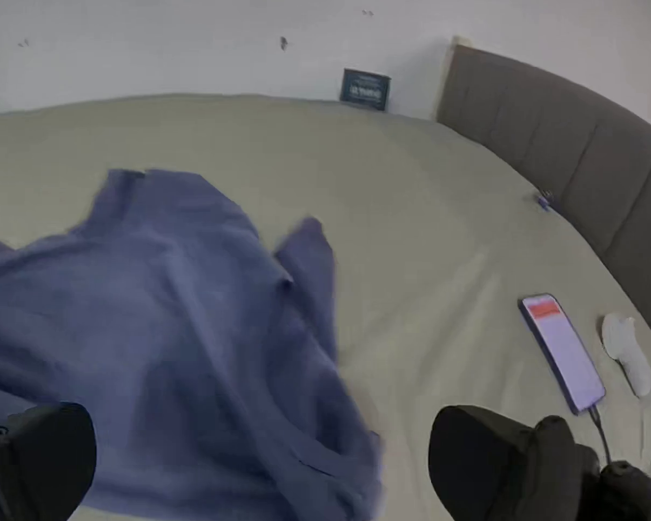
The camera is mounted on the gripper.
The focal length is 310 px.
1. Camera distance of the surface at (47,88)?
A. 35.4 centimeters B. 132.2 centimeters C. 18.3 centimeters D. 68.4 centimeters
D
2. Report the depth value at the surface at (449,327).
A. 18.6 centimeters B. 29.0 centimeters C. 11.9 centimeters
B
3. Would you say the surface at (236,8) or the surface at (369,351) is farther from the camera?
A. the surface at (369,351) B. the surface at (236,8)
B
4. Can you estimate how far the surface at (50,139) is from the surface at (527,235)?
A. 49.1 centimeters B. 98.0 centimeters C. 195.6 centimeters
B
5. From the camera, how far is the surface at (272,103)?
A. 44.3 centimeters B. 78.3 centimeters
B
